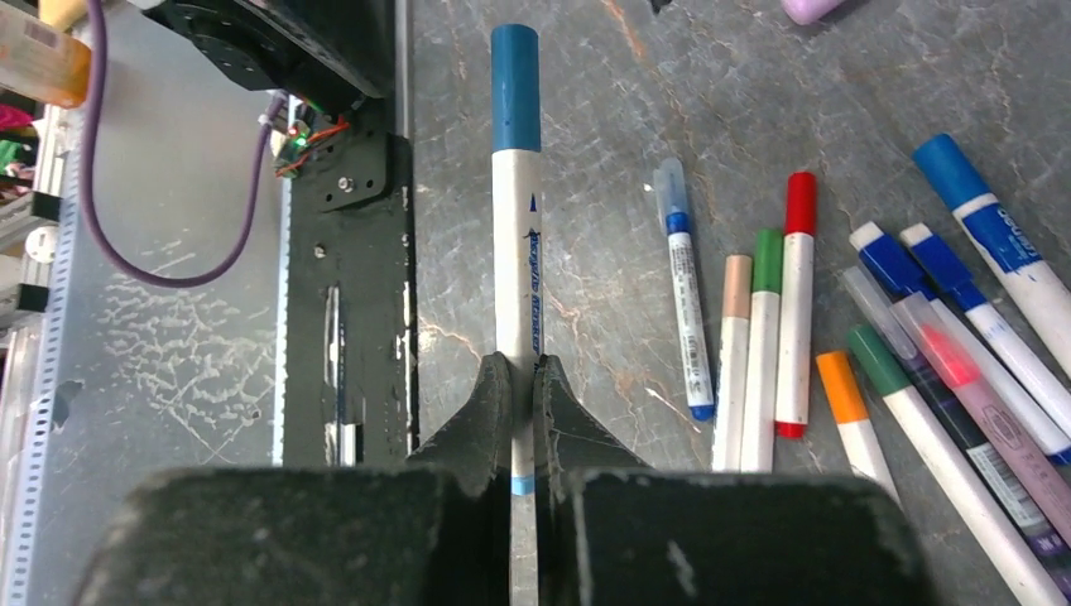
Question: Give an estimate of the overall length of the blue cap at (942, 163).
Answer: 3.0 centimetres

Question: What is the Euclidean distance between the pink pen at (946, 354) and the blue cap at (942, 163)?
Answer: 8.0 centimetres

